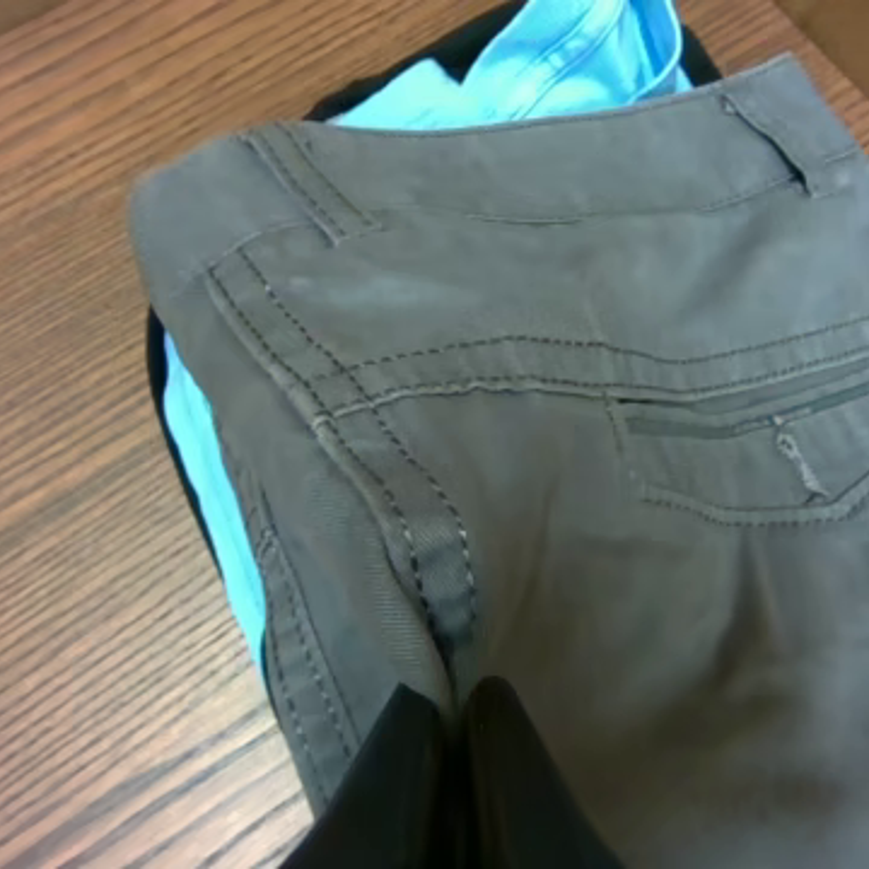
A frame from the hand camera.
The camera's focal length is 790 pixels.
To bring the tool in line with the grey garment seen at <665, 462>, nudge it right.
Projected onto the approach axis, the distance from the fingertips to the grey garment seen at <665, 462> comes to 12.1 cm.
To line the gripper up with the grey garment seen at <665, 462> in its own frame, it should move 5.8 cm to the right and 2.6 cm down.
